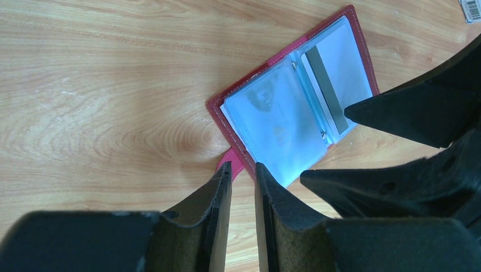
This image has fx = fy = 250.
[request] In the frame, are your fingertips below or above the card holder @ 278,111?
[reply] In the frame, the fingertips are below the card holder @ 278,111.
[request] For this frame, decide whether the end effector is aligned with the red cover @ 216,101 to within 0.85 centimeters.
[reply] Nope.
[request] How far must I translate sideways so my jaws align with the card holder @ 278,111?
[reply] 3 centimeters to the right to line up with the card holder @ 278,111.
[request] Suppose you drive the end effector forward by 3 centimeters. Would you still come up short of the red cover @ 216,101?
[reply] Yep.
